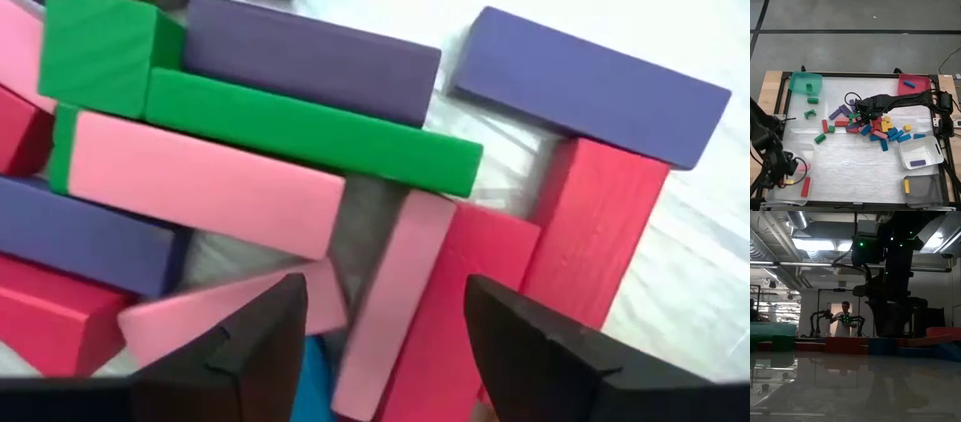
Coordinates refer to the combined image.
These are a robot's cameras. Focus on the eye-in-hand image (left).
- How much left-right adjustment before the fingers are lined up with the pink bar at 390,296?
- 0.002 meters right
- How much reach is still needed along the approach axis to get level with the pink bar at 390,296?
- 0.011 meters
